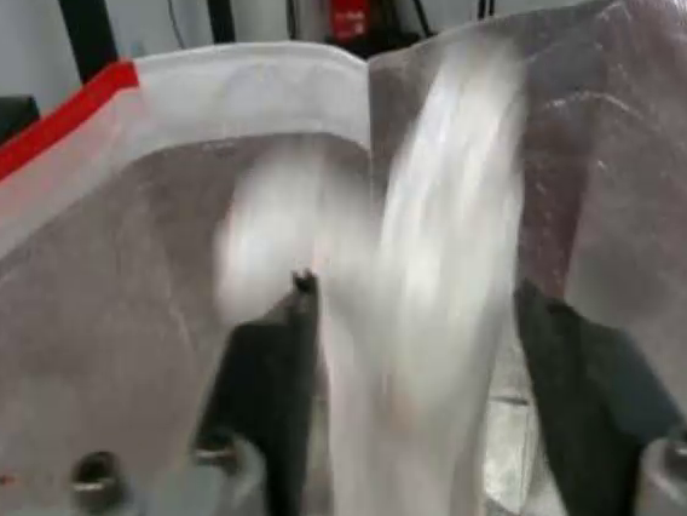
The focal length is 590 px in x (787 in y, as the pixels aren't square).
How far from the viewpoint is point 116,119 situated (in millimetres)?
233

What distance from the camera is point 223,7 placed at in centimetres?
131.8

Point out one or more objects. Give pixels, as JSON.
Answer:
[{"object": "blurred tissue", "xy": [419, 373]}]

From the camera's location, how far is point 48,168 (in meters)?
0.215

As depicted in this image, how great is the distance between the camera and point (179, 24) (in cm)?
119.1
